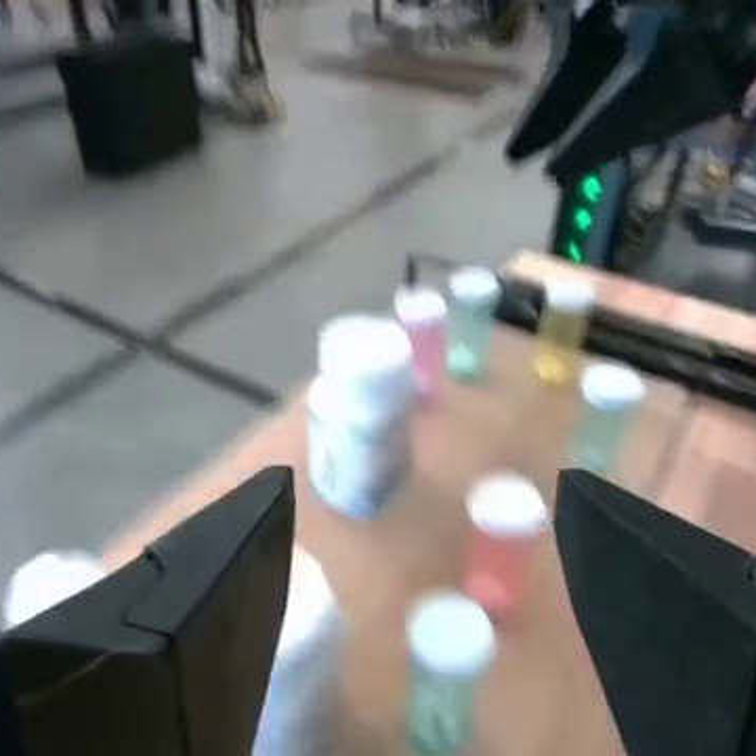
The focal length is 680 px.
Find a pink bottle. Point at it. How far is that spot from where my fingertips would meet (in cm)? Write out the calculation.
Where the fingertips would meet: pixel (439, 502), depth ≈ 11.0 cm
Pink bottle: pixel (509, 513), depth ≈ 25.0 cm
Ahead = object depth − fingertip depth = 25.0 − 11.0 = 14.0 cm
Right of the fingertips ≈ 3.9 cm
Down from the fingertips ≈ 2.9 cm
Distance = √(ahead² + right² + down²) = √(14.0² + 3.9² + 2.9²) = 14.8 cm
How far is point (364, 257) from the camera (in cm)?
262.6
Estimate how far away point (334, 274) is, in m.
2.514
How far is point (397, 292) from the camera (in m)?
2.409
